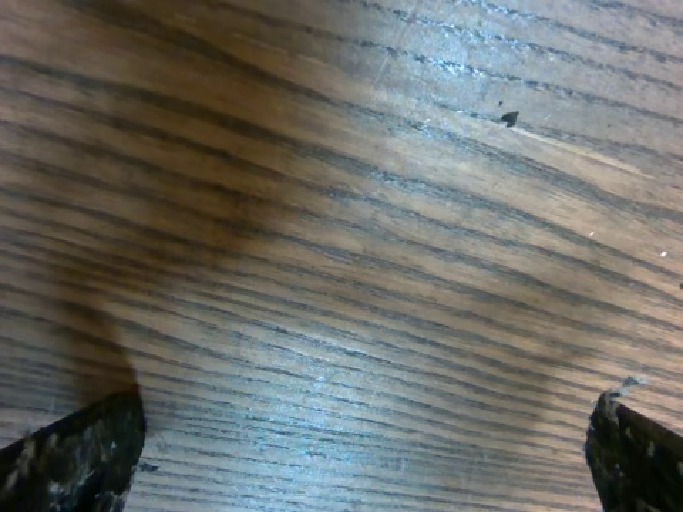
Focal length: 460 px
[INFO] the spot at pixel (360, 235) z-depth: 9.1 centimeters
[INFO] depth to the spot at pixel (43, 401): 9.7 centimeters
[INFO] 3D dist the spot at pixel (360, 235) to the spot at pixel (582, 360): 6.2 centimeters
[INFO] the spot at pixel (114, 91) depth value: 8.0 centimeters
[INFO] distance from camera to the spot at pixel (41, 396): 9.7 centimeters
[INFO] distance from the spot at pixel (114, 91) to the spot at pixel (43, 401): 6.4 centimeters
[INFO] the spot at pixel (450, 309) camera distance: 9.8 centimeters
